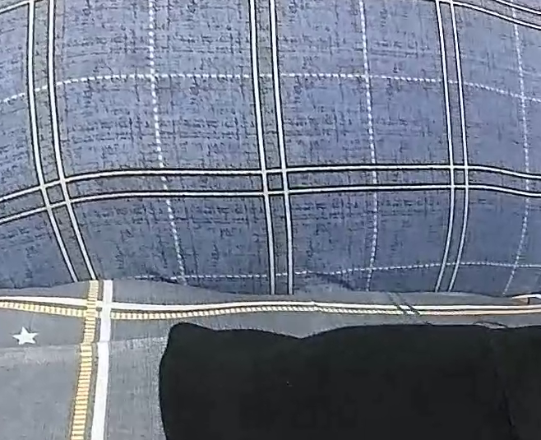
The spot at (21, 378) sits 261 mm from the camera.
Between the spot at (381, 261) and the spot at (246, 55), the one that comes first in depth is the spot at (246, 55).
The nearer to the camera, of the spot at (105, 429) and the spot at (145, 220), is the spot at (105, 429).
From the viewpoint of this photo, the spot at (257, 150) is 362 mm away.
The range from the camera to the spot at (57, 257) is 355 mm.
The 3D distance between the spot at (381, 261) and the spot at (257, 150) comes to 139 mm.
